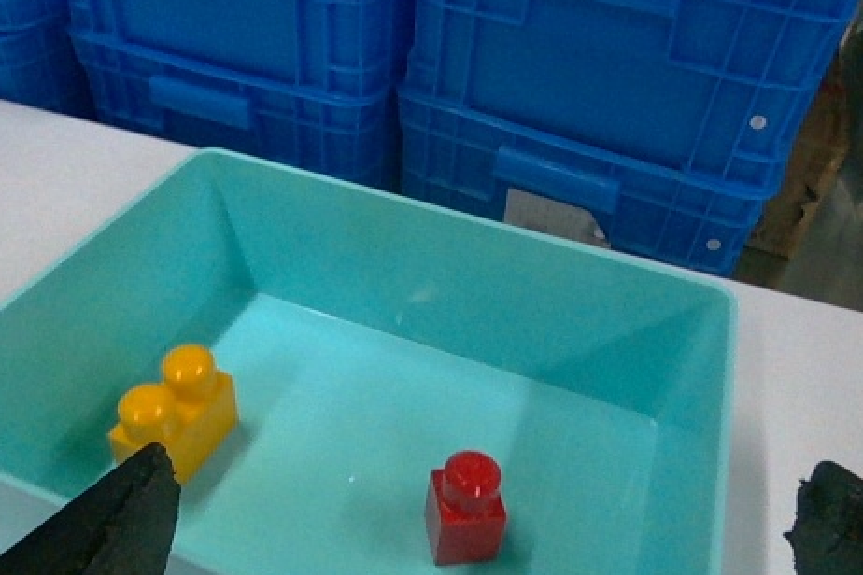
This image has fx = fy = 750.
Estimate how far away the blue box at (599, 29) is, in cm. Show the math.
Real size ≈ 30.1 cm
Endpoints: (417, 29), (845, 29)
Size in pixels = 845 − 417 = 428 px
Distance = focal length × real size / size in pixels = 750 × 30.1 / 428 = 52.7 cm
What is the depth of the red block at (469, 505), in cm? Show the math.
Real size ≈ 3.5 cm
Endpoints: (426, 510), (501, 503)
Size in pixels = √((501 − 426)² + (510 − 503)²) = 75 px
Distance = focal length × real size / size in pixels = 750 × 3.5 / 75 = 35.0 cm
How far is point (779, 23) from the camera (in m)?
0.487
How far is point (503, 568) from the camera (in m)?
0.359
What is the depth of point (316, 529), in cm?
36.8
